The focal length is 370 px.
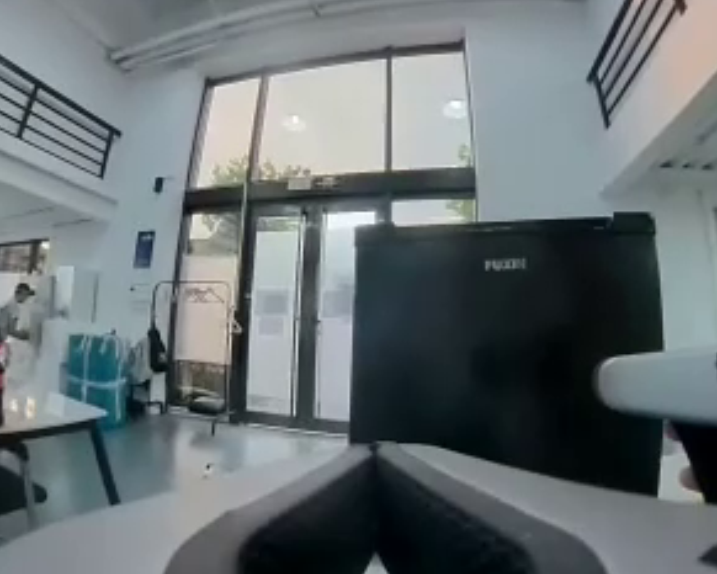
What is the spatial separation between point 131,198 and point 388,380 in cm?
529.5

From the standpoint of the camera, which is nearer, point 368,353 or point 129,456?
point 368,353

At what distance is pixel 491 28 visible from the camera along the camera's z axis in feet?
12.335

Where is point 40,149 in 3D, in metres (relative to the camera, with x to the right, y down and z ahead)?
(-3.910, -1.633, 3.603)

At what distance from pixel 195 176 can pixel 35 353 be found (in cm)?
328.7

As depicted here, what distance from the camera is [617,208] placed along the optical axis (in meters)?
3.247

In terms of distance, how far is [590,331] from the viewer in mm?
440

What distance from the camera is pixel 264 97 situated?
4.750m

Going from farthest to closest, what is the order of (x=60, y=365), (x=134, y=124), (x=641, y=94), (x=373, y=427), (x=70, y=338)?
1. (x=134, y=124)
2. (x=60, y=365)
3. (x=70, y=338)
4. (x=641, y=94)
5. (x=373, y=427)

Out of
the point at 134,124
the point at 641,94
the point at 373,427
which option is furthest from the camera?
the point at 134,124

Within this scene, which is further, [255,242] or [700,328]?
[255,242]

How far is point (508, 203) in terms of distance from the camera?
11.631 ft

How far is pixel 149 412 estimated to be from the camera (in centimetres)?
423.0

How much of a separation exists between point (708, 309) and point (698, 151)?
1.599m

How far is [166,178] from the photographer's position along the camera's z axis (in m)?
4.526

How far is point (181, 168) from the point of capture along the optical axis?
453.7 cm

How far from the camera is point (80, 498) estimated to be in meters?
1.888

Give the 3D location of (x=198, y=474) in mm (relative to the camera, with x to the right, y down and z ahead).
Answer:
(-1239, 1455, 2617)

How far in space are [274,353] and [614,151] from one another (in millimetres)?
4124

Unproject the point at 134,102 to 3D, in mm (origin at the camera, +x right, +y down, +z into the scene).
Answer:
(-3467, -2793, 4861)

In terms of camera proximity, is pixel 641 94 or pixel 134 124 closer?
pixel 641 94

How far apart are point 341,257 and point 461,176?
1.625 meters

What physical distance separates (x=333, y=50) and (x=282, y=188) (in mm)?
2082
